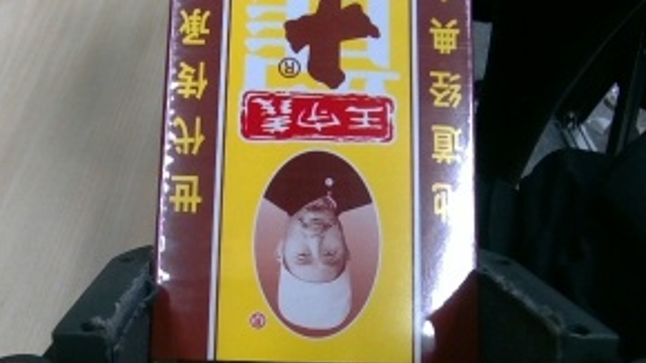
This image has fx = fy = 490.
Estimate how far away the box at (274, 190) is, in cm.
9.0
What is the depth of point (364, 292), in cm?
8.5
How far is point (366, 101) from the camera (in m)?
0.091
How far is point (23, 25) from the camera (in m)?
0.263
